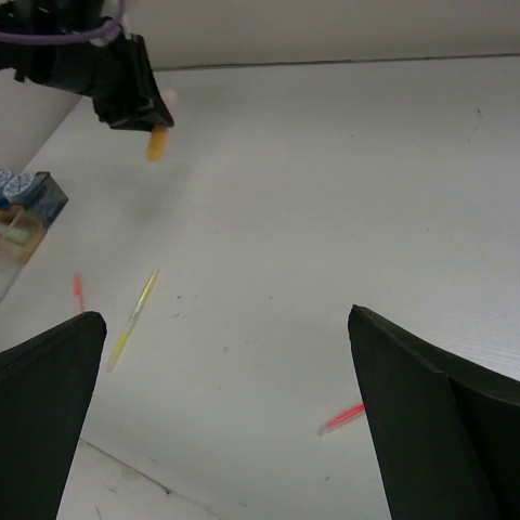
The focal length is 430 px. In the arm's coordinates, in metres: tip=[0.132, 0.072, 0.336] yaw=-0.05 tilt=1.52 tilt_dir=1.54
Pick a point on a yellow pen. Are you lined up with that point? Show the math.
Yellow pen: at (116, 352)
Spot straight below the gripper: (351, 479)
Gap right in the image ≈ -0.276 m
Gap up in the image ≈ 0.167 m
Image right, in the arm's axes = (cos(yaw), sin(yaw)) = (cos(-0.05), sin(-0.05)) = (0.999, -0.050)
Image up, in the arm's axes = (-sin(yaw), cos(yaw)) = (0.050, 0.999)
Move = gap right · image right + gap up · image up = -0.276 · (0.999, -0.050) + 0.167 · (0.050, 0.999) = (-0.267, 0.181) m
Goal = tip + move = (0.132, 0.072) + (-0.267, 0.181) = (-0.135, 0.253) m
Length of the move = √((-0.267)² + 0.181²) = 0.323 m
Lined up (within 0.02 m)? 0.323 ≥ 0.02, so no
